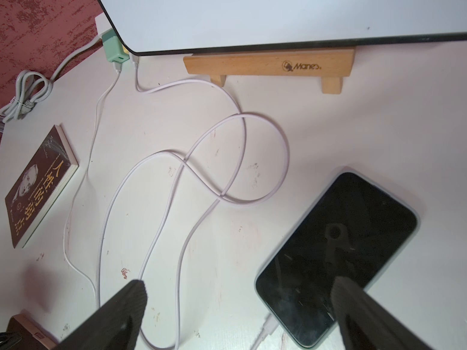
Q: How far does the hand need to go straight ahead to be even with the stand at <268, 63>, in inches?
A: 6.8
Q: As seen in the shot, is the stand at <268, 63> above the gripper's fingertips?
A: yes
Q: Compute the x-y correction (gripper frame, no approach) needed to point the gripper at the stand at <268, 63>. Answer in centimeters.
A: 3.1 to the right, 9.2 up
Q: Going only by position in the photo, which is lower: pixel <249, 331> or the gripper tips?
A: pixel <249, 331>
